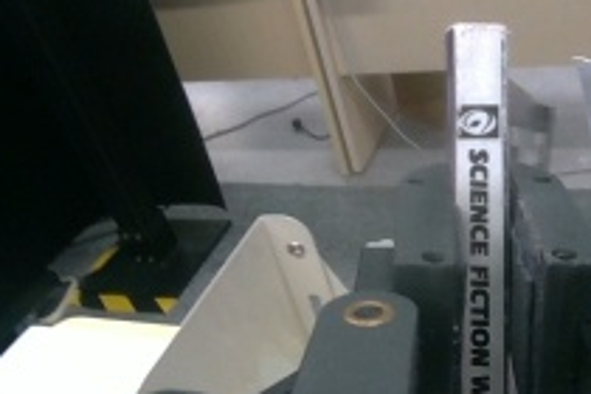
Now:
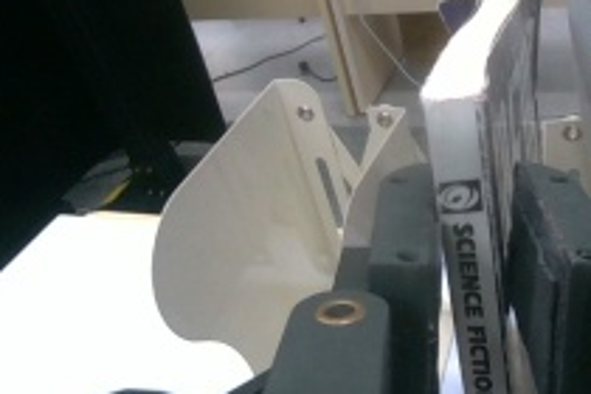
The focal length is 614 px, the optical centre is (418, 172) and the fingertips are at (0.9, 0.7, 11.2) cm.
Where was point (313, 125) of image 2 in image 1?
[304, 261]
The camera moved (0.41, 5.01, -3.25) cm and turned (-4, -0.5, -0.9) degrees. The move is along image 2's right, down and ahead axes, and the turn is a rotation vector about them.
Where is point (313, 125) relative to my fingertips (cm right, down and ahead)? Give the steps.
Same point in image 1: (304, 261)
Lens distortion: small
With the camera's turn undone = (304, 261) rotated by (4, 0.5, 0.9) degrees = (309, 216)
Shift in y = 216 − 125 = 91 px
Pixels from centre = 216 − 172 = 44 px
Depth = (focal length × move down − pixels from centre × move ahead) / shift = (614 × 5.01 − 44 × (-3.25)) / 91 = (3076.14 − (-143)) / 91 = 3219.14 / 91 = 35.4 cm
Right of the camera = (x − centre x) × depth / focal length = (313 − 418) × 35.4 / 614 = -6.1 cm
Down from the camera = (y − centre y) × depth / focal length = (125 − 172) × 35.4 / 614 = -2.7 cm
Offset = (right, down, depth) − fingertips = (-6.1, -2.7, 35.4) − (0.9, 0.7, 11.2) = (-7.0, -3.4, 24.2) cm
Between the fingers? no
